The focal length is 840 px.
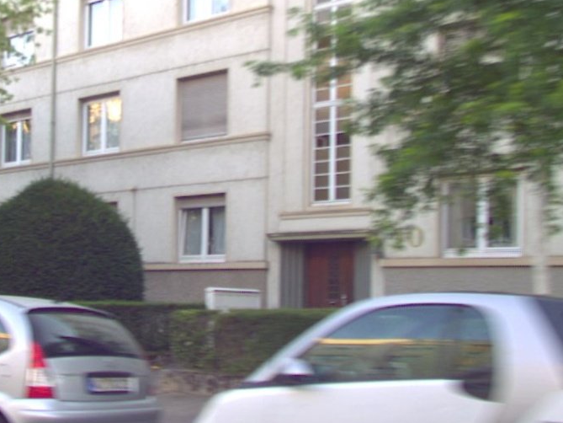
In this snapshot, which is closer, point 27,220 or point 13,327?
point 13,327

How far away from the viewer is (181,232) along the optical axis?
71.7 feet

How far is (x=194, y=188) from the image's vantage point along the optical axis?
21.4 m

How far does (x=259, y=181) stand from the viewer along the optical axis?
20.5 metres

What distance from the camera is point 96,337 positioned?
22.5 feet

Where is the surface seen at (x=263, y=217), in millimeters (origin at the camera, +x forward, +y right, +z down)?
(20291, -469, 149)

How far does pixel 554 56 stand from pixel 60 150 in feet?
59.0

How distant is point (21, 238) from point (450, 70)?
30.7 feet

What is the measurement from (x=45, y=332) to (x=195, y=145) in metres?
15.4

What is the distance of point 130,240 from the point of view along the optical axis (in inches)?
697

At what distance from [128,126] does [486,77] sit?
1398cm

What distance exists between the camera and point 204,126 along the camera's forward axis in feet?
71.0

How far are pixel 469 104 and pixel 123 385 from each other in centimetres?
399

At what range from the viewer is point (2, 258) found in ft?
52.1

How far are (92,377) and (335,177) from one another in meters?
17.0

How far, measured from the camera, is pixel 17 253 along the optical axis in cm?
1586

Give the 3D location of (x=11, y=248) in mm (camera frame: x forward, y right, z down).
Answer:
(15895, -5296, 670)

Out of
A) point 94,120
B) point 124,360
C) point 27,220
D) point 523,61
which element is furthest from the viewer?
point 94,120

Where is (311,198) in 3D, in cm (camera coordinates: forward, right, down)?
(2019, 62, -29)

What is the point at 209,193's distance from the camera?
69.2 ft

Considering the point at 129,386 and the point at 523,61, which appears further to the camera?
the point at 523,61

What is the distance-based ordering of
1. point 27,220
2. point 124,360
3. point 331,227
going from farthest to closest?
point 331,227 > point 27,220 > point 124,360

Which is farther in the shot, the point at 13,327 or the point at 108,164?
the point at 108,164
